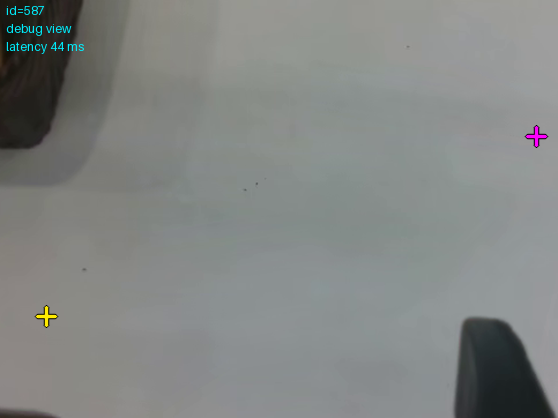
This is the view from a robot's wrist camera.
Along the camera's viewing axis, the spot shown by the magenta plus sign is 485 millimeters out.
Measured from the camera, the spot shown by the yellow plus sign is 436 millimeters away.
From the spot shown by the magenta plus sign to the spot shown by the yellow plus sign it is 344 millimeters.
